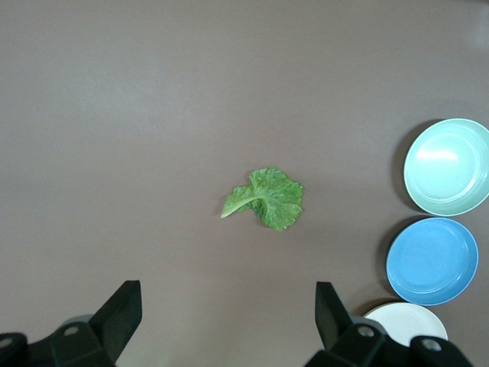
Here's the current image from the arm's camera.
From the jaws, how far left or right is the leaf seen at column 273, row 196?
(A) 2.5 inches to the right
(B) 2.5 inches to the left
(A)
From the fingertips, how far forward (along the gripper axis) is the leaf seen at column 273, row 196?
(A) 17.3 inches
(B) 10.7 inches
(A)
